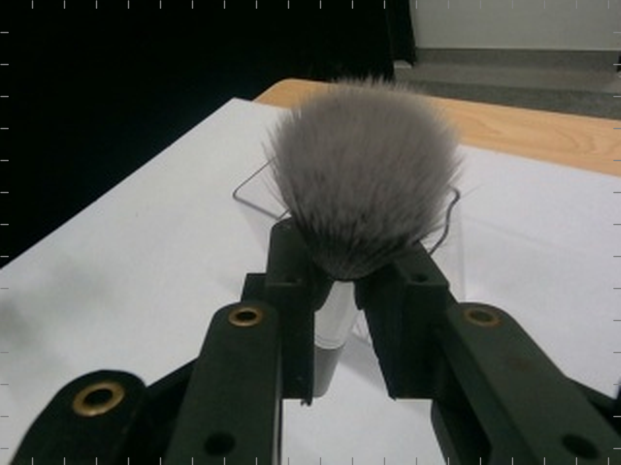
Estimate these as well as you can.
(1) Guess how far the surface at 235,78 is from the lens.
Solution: 43.6 inches
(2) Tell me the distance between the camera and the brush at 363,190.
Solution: 2.9 inches
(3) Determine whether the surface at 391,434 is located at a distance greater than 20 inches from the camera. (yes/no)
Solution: no
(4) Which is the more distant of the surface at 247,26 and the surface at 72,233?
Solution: the surface at 247,26
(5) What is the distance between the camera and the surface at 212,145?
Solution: 21.2 inches
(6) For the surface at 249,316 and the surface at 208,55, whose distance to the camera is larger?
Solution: the surface at 208,55
